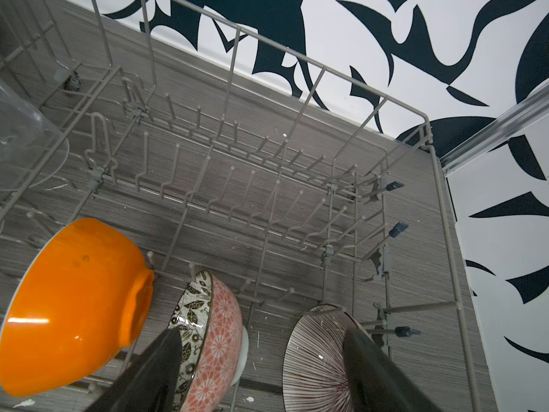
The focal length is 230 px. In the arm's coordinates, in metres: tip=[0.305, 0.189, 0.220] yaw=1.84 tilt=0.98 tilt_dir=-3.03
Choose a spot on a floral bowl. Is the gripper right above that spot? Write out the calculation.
Floral bowl: at (213, 332)
Going straight down, the gripper lands at: (239, 341)
Gap right in the picture: about -0.021 m
Gap up in the picture: about 0.005 m
Picture right, in the arm's axes = (cos(yaw), sin(yaw)) = (cos(1.84), sin(1.84)) = (-0.266, 0.964)
Picture up, in the arm's axes = (-sin(yaw), cos(yaw)) = (-0.964, -0.266)
Move = gap right * picture right + gap up * picture up = -0.021 * (-0.266, 0.964) + 0.005 * (-0.964, -0.266) = (0.001, -0.022) m
New position = tip + move = (0.305, 0.189) + (0.001, -0.022) = (0.306, 0.167) m
Length of the move = sqrt(0.001^2 + (-0.022)^2) = 0.022 m
Lined up (within 0.02 m)? 0.022 >= 0.02, so no
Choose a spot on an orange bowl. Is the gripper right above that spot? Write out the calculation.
Orange bowl: at (71, 306)
Going straight down, the gripper lands at: (239, 341)
Gap right in the picture: about -0.107 m
Gap up in the picture: about 0.016 m
Picture right, in the arm's axes = (cos(yaw), sin(yaw)) = (cos(1.84), sin(1.84)) = (-0.266, 0.964)
Picture up, in the arm's axes = (-sin(yaw), cos(yaw)) = (-0.964, -0.266)
Move = gap right * picture right + gap up * picture up = -0.107 * (-0.266, 0.964) + 0.016 * (-0.964, -0.266) = (0.013, -0.107) m
New position = tip + move = (0.305, 0.189) + (0.013, -0.107) = (0.318, 0.082) m
Length of the move = sqrt(0.013^2 + (-0.107)^2) = 0.108 m
Lined up (within 0.02 m)? 0.108 >= 0.02, so no
